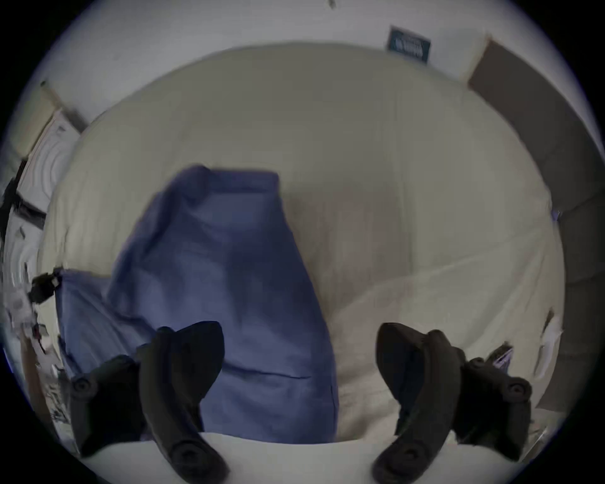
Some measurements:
nearer of the point at (292, 108) and the point at (334, 303) = point at (334, 303)
closer to viewer the point at (333, 249) vs the point at (300, 133) = point at (333, 249)
real distance the point at (457, 201) to the point at (334, 303) (cm) = 15.6
the point at (331, 197) depth from viewpoint (cm) = 13.9
